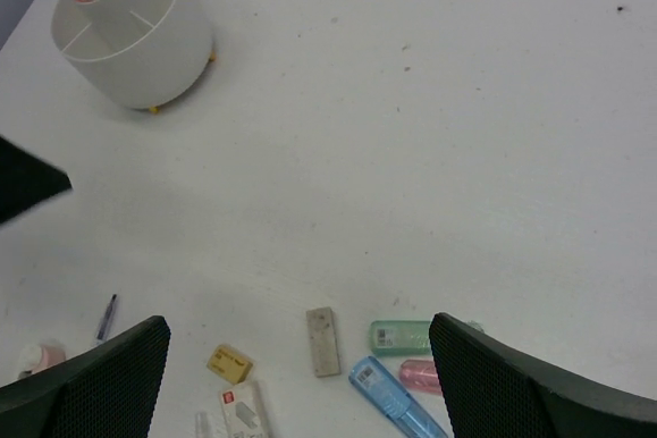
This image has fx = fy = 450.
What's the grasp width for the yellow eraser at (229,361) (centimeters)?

The breadth of the yellow eraser at (229,361) is about 3 cm.

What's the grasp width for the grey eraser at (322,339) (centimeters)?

The breadth of the grey eraser at (322,339) is about 2 cm.

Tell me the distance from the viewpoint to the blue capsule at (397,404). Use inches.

The estimated depth of the blue capsule at (397,404) from the camera is 13 in.

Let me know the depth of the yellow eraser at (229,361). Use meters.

Along the camera's viewing axis, the yellow eraser at (229,361) is 0.37 m out.

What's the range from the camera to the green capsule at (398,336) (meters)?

Looking through the camera, the green capsule at (398,336) is about 0.34 m away.

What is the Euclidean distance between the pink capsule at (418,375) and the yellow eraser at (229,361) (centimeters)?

As the crow flies, the pink capsule at (418,375) to the yellow eraser at (229,361) is 15 cm.

